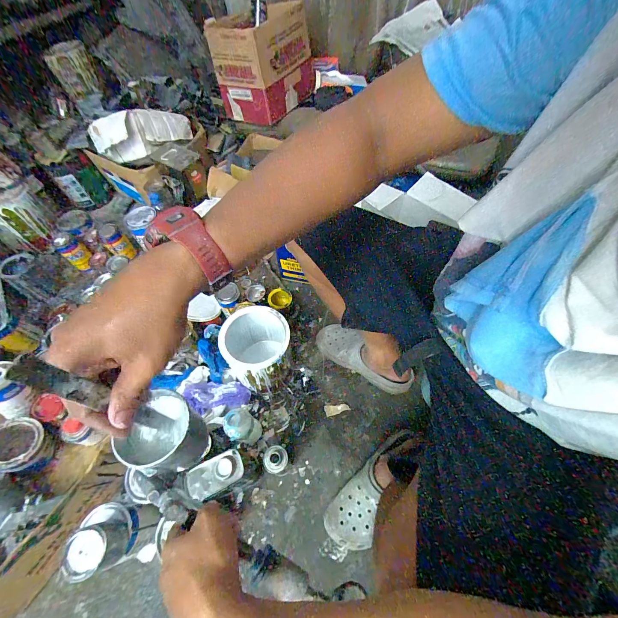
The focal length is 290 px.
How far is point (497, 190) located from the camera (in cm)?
24.5

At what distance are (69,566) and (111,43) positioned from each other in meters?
1.718

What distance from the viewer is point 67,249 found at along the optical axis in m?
0.954

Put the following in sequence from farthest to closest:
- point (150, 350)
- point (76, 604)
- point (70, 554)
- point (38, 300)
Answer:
1. point (38, 300)
2. point (76, 604)
3. point (70, 554)
4. point (150, 350)

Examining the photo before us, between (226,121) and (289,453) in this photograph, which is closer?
(289,453)

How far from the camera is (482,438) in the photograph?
0.322 m

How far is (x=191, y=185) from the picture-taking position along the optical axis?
1.012m

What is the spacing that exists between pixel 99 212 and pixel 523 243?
1466 mm

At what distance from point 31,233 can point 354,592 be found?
1389 mm

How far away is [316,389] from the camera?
2.660 feet

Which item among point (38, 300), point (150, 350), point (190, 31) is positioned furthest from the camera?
point (190, 31)

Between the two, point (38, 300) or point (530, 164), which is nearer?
point (530, 164)

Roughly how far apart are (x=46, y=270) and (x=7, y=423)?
1.650 ft

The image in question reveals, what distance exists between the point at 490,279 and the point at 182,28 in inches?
54.28

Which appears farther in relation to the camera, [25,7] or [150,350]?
[25,7]

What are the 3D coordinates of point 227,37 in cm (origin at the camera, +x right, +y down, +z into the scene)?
(-24.9, -83.2, 89.0)

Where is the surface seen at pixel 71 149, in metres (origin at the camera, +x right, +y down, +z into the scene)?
(-0.860, -0.576, 1.050)

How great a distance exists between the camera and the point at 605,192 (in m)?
0.186

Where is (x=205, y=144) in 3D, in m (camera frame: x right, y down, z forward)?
(-0.406, -0.647, 1.141)

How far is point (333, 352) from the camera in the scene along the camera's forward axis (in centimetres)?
81.4

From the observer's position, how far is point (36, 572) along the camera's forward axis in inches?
22.45

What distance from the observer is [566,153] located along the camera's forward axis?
20.6 centimetres

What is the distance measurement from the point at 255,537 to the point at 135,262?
26.73 inches
